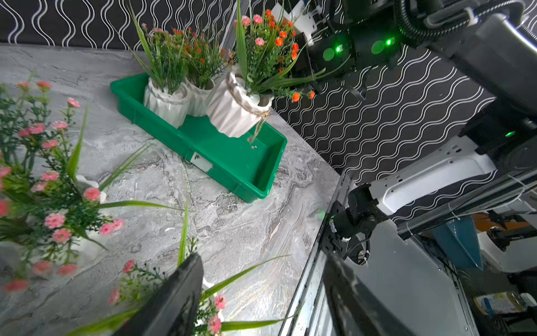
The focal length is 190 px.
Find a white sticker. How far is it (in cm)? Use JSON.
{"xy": [198, 160], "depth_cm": 40.0}
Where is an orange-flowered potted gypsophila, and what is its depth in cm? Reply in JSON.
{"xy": [258, 79], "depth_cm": 28.5}
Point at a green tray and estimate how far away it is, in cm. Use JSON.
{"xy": [243, 168], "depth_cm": 49.4}
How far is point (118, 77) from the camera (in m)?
0.46
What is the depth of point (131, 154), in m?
0.36
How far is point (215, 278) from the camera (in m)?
0.31
